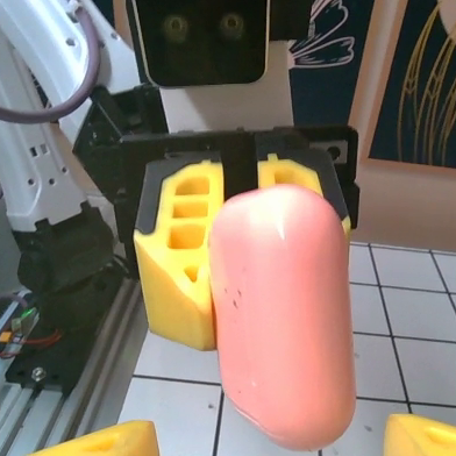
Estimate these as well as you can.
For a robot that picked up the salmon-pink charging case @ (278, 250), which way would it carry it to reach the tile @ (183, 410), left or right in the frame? left
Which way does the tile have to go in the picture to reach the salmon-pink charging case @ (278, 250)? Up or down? up
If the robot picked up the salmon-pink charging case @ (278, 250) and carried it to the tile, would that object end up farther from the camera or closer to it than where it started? farther
